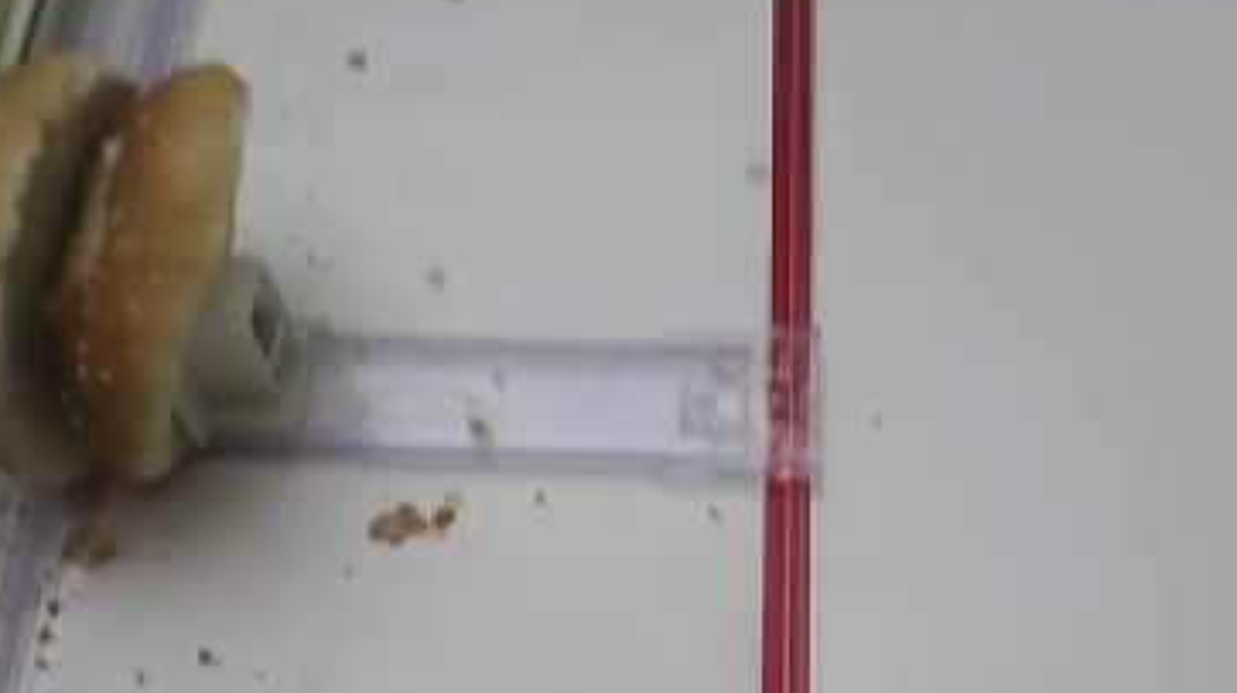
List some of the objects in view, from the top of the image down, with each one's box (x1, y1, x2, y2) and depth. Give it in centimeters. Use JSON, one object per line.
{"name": "bread bun", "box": [51, 65, 249, 481], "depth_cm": 30.6}
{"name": "clear plastic strip", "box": [212, 328, 817, 481], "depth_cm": 38.3}
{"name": "bread crumb", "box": [62, 519, 120, 570], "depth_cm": 36.3}

